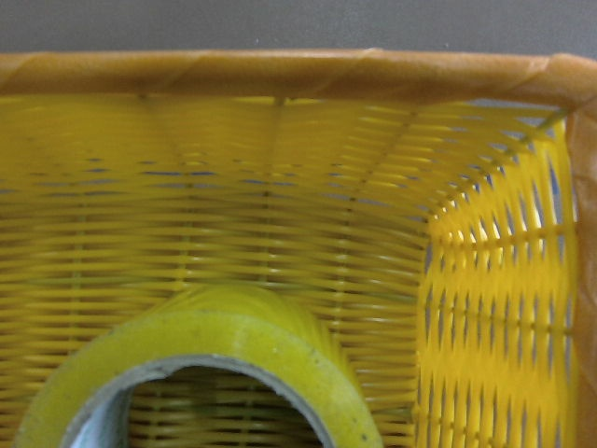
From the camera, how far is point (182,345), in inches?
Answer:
4.6 in
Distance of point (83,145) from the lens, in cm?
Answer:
14.2 cm
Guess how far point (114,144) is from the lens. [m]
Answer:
0.141 m
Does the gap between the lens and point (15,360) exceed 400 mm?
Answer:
no
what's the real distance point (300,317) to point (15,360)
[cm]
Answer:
11.4 cm
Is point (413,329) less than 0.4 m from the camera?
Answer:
yes
